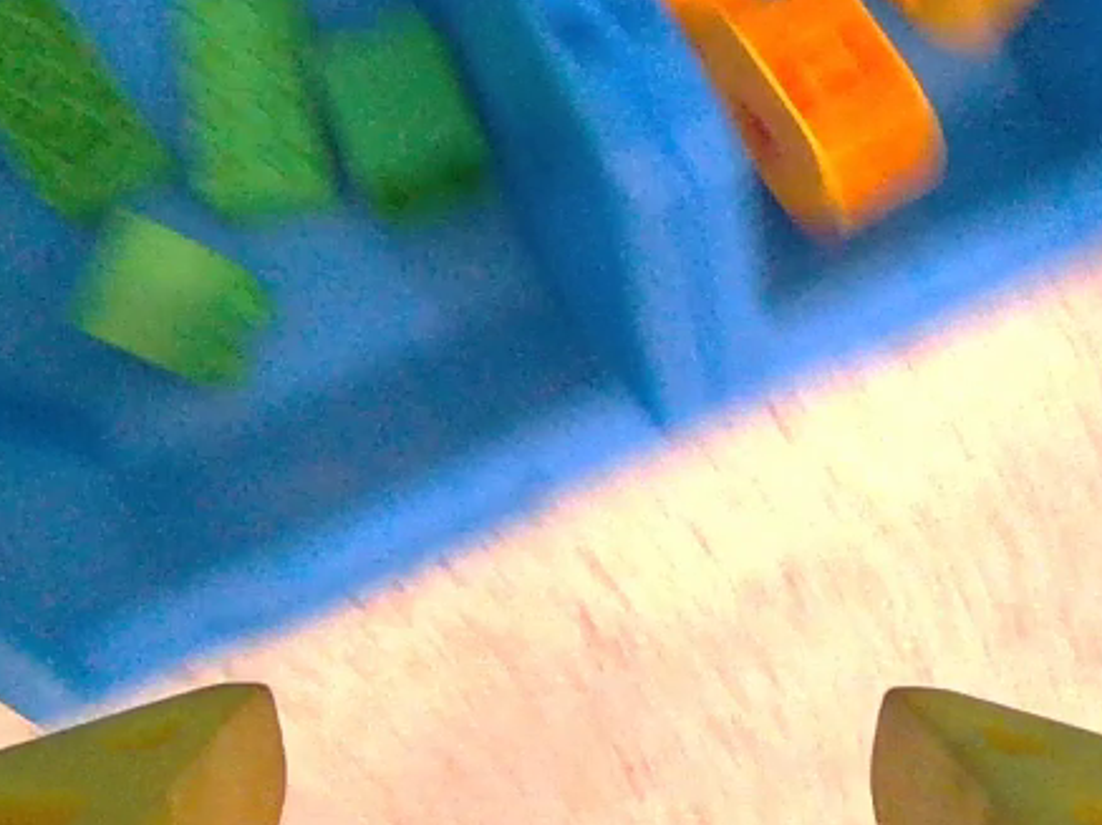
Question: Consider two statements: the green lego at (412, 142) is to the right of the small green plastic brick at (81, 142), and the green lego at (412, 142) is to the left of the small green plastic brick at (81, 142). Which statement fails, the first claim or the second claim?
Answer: the second claim

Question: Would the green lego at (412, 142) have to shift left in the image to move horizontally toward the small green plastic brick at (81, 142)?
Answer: yes

